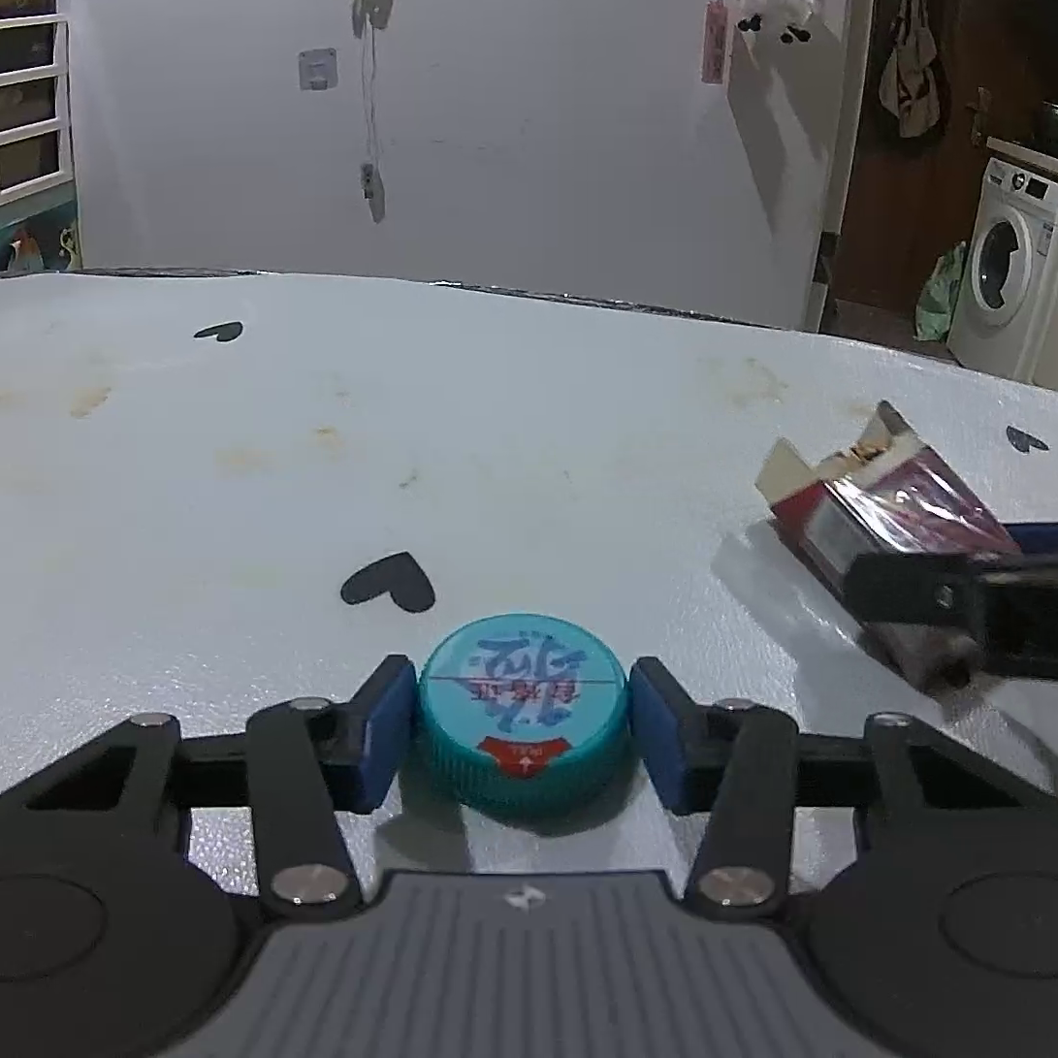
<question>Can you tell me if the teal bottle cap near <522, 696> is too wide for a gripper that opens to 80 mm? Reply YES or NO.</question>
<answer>NO</answer>
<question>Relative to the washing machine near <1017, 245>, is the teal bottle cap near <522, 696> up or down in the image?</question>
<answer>down</answer>
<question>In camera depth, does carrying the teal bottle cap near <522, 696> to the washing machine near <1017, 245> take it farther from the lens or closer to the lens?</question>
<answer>farther</answer>
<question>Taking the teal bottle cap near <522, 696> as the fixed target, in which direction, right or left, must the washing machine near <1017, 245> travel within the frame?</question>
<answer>left</answer>
